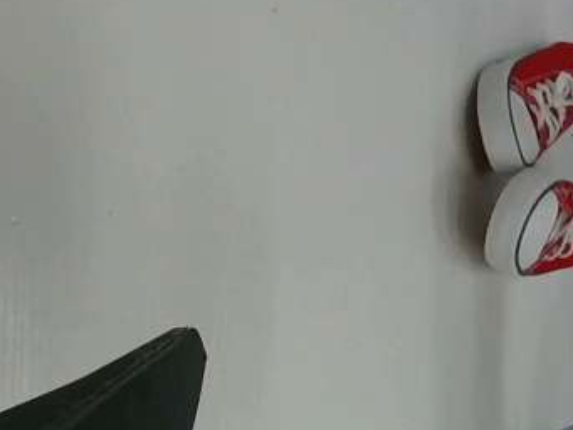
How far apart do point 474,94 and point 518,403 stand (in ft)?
0.95

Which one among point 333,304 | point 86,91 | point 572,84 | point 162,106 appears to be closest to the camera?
point 86,91

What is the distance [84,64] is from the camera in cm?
28.6

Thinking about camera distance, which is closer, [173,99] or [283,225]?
[173,99]

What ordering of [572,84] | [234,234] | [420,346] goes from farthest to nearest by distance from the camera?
[572,84] > [420,346] > [234,234]

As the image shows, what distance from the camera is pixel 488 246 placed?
50.4 centimetres

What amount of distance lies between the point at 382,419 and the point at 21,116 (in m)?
0.29

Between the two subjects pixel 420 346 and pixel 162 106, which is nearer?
pixel 162 106

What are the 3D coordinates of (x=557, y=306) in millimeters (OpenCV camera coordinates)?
(295, 100, 680)

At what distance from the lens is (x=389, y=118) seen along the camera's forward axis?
451 mm

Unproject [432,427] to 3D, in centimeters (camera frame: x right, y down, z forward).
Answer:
(10.9, 16.0, 47.4)

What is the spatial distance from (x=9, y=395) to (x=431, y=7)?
0.40 m

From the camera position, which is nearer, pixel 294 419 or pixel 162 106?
pixel 162 106

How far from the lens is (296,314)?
0.37 m

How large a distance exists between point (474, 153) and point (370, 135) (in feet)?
0.50

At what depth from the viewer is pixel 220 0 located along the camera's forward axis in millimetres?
344

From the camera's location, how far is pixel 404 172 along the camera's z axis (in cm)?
46.2

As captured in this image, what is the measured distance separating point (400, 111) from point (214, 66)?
6.71 inches

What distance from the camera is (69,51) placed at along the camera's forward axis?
0.923 feet

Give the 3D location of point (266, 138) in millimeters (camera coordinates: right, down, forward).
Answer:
(-10, -41, 361)

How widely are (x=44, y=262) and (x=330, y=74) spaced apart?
211 millimetres

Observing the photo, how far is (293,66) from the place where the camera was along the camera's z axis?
1.251ft

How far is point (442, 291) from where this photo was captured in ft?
1.62
